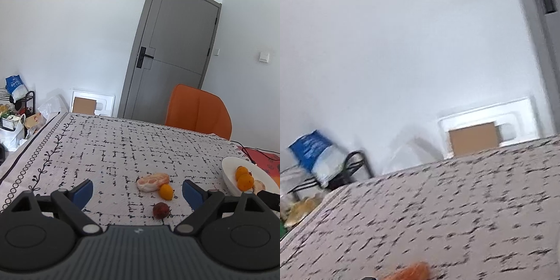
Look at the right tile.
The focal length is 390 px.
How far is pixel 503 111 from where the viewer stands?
5.807ft

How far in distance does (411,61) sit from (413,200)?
1.433 metres

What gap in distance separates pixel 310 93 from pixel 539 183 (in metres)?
1.875

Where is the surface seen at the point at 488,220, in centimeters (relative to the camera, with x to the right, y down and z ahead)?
(6.7, 7.9, 37.1)

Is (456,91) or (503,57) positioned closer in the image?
(503,57)

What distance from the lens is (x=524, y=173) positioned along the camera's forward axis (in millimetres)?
447

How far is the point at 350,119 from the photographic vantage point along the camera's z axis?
207.8cm

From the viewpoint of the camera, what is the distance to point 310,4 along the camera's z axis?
1923mm

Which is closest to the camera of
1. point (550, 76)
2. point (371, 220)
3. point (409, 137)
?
point (371, 220)

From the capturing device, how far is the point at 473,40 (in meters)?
1.726

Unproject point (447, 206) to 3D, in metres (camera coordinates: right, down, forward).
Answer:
(0.032, 0.076, 0.439)

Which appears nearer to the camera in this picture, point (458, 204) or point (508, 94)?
point (458, 204)

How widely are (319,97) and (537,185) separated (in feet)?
6.054

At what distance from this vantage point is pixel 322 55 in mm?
2000

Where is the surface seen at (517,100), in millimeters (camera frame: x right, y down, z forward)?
(445, -189, 1743)

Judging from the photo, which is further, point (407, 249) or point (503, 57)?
point (503, 57)

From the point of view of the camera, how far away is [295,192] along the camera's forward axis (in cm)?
218.5

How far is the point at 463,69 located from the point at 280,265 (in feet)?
4.803

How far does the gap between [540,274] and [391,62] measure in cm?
171.2

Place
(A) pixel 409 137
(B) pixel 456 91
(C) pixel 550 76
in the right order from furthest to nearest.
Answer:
(A) pixel 409 137 → (B) pixel 456 91 → (C) pixel 550 76

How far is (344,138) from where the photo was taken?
83.80 inches

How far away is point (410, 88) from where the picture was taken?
1.909 metres

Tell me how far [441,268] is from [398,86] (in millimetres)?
1648
